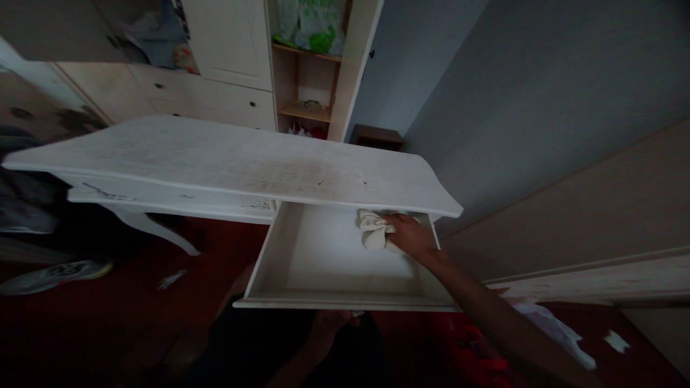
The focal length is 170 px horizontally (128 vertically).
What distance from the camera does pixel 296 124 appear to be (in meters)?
1.593

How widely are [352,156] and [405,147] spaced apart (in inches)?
55.34

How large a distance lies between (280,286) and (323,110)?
5.182 feet

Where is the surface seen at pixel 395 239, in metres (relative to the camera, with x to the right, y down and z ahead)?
(0.121, 0.135, 0.381)

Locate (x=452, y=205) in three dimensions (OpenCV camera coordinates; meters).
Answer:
(0.297, 0.037, 0.453)

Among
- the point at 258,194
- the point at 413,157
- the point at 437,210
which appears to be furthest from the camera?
the point at 413,157

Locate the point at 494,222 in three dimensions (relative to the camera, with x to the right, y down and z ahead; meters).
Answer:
(0.616, 0.152, 0.678)

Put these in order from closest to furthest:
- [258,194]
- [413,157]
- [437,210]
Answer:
[258,194] → [437,210] → [413,157]

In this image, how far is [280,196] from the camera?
1.238ft

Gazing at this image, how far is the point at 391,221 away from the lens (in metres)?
0.402

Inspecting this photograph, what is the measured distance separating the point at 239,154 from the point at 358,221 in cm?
41.3

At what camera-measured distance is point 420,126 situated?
1498 millimetres

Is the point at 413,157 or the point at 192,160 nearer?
the point at 192,160

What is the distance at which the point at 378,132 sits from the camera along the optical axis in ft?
5.511

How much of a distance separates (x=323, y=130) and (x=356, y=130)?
348 mm

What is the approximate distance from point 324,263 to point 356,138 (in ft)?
5.311

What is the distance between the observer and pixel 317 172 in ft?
1.504

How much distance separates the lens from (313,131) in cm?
168.4

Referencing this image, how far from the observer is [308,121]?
1744 mm

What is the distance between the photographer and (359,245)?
437mm

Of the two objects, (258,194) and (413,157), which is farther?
(413,157)

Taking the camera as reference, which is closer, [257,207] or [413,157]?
[257,207]

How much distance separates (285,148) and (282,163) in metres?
0.121
